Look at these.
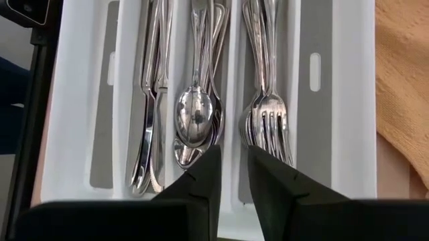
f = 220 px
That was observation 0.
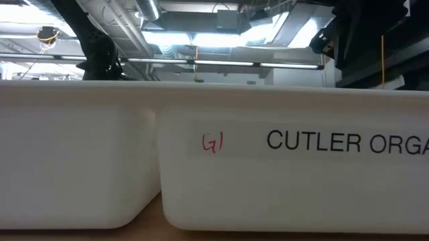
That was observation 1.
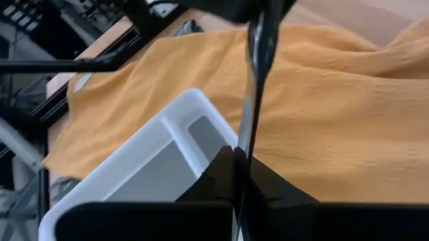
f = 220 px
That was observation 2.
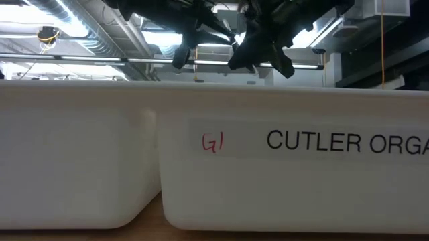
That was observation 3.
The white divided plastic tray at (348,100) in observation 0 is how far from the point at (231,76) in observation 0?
4.6 inches
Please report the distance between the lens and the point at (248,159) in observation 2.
3.2 inches
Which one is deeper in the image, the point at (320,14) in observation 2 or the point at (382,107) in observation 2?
the point at (320,14) in observation 2
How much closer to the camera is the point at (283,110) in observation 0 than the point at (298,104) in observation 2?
2.3 inches
